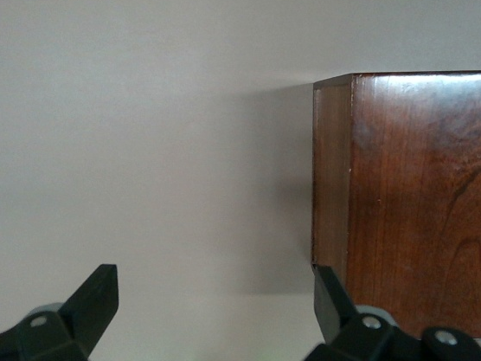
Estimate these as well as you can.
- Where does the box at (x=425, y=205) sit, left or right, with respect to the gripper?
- For the box at (x=425, y=205), it's right.
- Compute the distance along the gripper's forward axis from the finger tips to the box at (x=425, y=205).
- About 24 cm.
